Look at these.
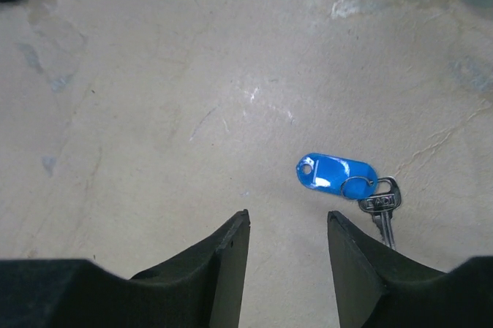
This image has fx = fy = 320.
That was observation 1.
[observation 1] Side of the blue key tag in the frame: right.
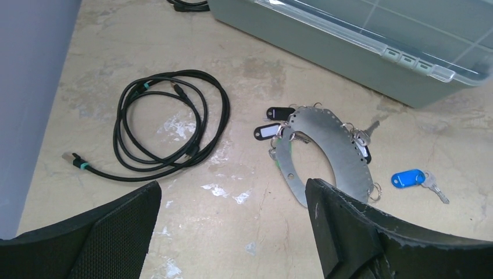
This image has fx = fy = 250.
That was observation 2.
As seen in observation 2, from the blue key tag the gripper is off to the left.
